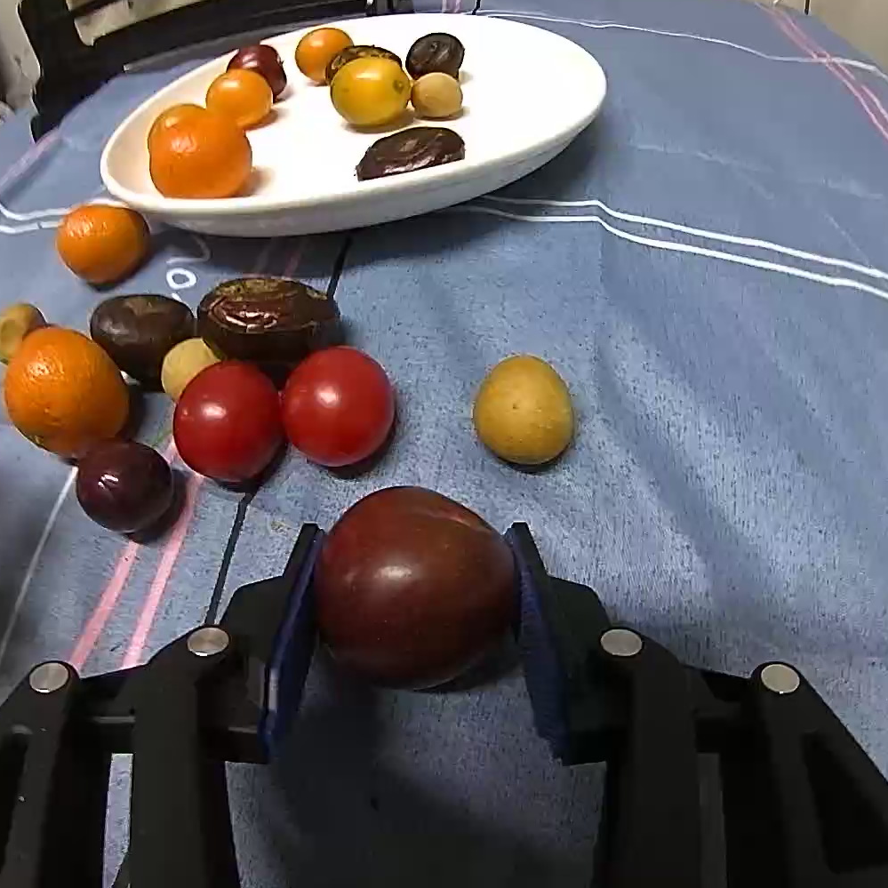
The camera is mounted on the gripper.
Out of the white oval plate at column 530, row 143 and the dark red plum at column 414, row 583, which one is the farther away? the white oval plate
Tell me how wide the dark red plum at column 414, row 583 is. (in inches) roughly 1.5 in
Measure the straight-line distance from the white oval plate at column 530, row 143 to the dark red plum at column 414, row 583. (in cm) roughly 14.9 cm
